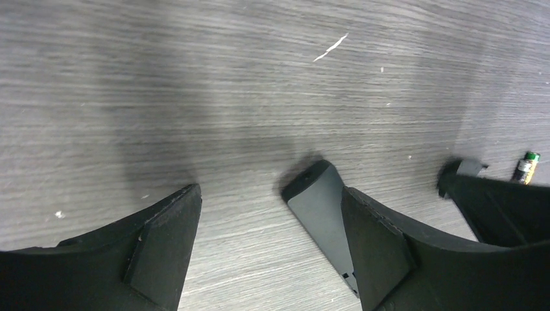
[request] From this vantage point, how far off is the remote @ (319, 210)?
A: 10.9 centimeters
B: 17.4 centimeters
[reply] B
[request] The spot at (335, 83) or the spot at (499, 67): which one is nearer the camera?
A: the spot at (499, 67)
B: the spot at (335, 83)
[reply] B
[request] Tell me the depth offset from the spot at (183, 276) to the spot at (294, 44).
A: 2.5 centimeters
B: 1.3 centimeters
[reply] A
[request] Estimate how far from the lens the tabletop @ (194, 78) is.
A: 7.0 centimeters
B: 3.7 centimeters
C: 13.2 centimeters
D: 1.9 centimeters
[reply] C
